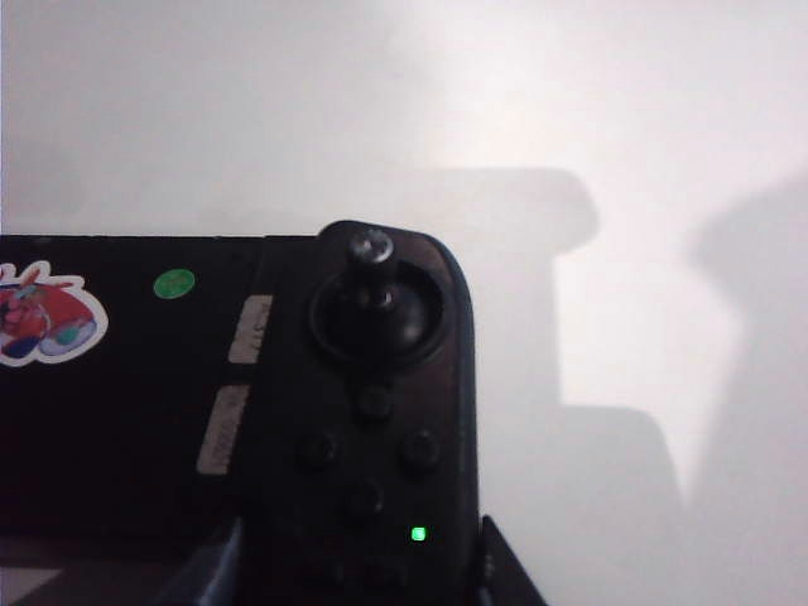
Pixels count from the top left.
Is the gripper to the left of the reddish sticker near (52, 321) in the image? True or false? False
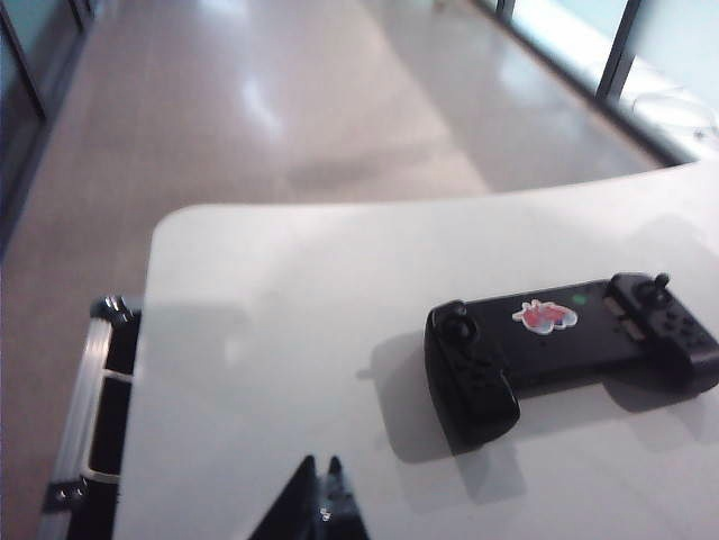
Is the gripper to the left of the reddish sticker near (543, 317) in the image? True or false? True
